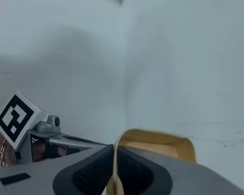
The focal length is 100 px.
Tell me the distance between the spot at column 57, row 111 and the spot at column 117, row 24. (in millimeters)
approximately 547mm
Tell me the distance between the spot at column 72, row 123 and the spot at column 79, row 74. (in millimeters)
approximately 198mm
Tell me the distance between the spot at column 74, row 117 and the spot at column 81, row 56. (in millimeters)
approximately 254mm
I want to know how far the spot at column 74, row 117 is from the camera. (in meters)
approximately 0.345m
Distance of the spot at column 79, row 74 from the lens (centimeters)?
approximately 35.9cm
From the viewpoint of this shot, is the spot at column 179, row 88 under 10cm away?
no
